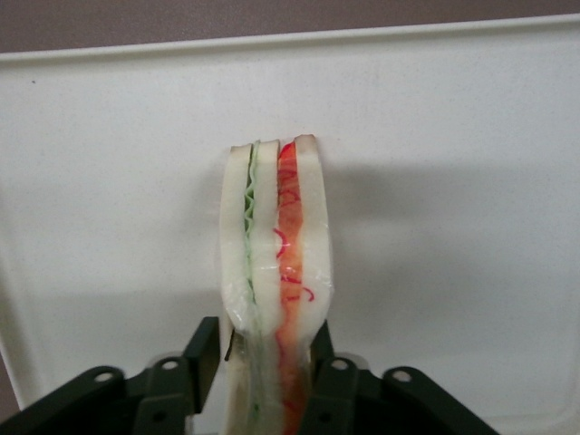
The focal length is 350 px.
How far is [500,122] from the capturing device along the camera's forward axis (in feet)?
0.62

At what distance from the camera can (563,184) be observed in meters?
0.20

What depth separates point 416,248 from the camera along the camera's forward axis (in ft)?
0.69

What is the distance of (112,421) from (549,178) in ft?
0.77

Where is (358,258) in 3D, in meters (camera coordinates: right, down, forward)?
(0.040, 0.022, 0.211)

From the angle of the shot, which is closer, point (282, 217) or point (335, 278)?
point (282, 217)

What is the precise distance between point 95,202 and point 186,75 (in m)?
0.09

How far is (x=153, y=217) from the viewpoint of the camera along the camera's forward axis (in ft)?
0.67

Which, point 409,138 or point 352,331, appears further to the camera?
point 352,331

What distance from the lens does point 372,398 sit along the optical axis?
106 millimetres

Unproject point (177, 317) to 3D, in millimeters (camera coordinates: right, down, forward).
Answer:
(-73, 60, 221)

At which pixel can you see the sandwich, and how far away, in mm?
[275,262], 137 mm

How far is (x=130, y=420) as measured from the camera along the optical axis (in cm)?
10.3

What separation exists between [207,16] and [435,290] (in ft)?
0.66

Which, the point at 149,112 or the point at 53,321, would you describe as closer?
the point at 149,112

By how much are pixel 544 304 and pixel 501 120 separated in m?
0.12

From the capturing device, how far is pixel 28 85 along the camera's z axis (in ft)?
0.60

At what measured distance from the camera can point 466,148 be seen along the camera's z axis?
7.62 inches
